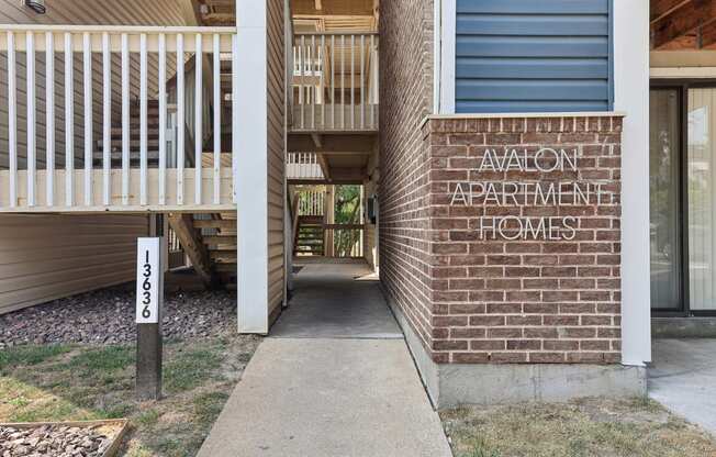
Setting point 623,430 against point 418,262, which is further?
point 418,262

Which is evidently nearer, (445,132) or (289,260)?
(445,132)

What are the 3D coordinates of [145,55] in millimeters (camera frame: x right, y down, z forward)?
(-1922, -1565, 4004)

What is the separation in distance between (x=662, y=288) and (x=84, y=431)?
451cm

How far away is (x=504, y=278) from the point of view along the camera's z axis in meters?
2.62

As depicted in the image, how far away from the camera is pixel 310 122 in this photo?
6703 millimetres

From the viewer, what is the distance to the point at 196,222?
17.2 ft

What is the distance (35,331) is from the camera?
4.10 meters

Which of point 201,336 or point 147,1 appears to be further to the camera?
point 147,1

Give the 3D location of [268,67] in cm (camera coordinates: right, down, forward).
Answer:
(-86, -155, 426)

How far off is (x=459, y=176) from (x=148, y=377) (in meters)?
2.19

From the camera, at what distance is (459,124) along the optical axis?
102 inches

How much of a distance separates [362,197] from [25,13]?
9.41 m

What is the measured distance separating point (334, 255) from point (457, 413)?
13.0 metres

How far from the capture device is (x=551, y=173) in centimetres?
262

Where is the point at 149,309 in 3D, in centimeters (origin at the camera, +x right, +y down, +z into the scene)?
(-124, 48, 263)

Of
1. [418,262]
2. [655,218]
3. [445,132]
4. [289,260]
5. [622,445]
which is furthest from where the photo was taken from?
[289,260]

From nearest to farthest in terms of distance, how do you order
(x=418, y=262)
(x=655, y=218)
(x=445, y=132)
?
(x=445, y=132), (x=418, y=262), (x=655, y=218)

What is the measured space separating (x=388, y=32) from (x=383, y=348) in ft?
13.1

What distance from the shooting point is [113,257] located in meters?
6.69

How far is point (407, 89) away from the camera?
12.4 ft

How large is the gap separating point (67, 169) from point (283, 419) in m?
3.20

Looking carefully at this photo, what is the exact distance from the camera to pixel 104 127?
4031mm
